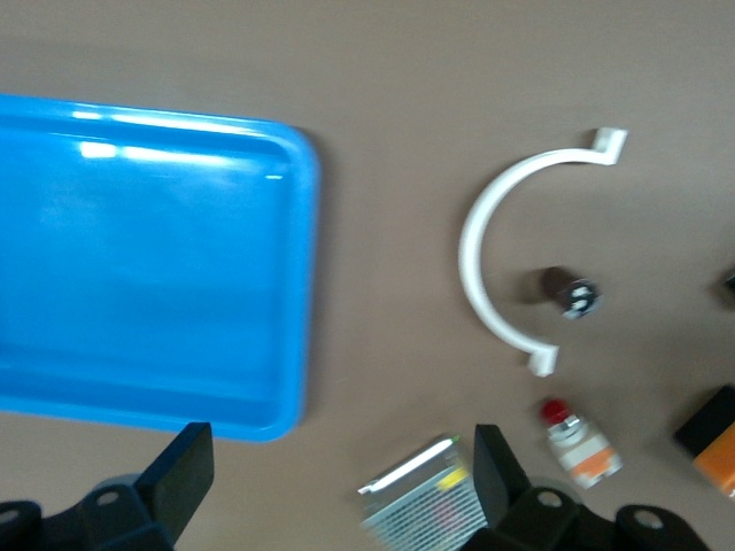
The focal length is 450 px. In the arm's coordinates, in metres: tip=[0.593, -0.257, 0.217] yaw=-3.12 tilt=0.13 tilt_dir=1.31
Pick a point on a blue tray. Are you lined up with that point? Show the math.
Blue tray: pixel (156, 229)
Spot straight below the gripper: (368, 299)
Error right in the image ≈ -0.176 m
Error up in the image ≈ 0.064 m
Image right, in the arm's axes = (cos(yaw), sin(yaw)) = (cos(-3.12), sin(-3.12)) = (-1.000, -0.022)
Image up, in the arm's axes = (-sin(yaw), cos(yaw)) = (0.022, -1.000)
Move = error right · image right + error up · image up = -0.176 · (-1.000, -0.022) + 0.064 · (0.022, -1.000) = (0.177, -0.060) m
Target = tip + move = (0.593, -0.257) + (0.177, -0.060) = (0.770, -0.317) m
Distance to move = √(0.177² + (-0.060)²) = 0.187 m
Lined up (within 0.02 m)? 0.187 ≥ 0.02, so no
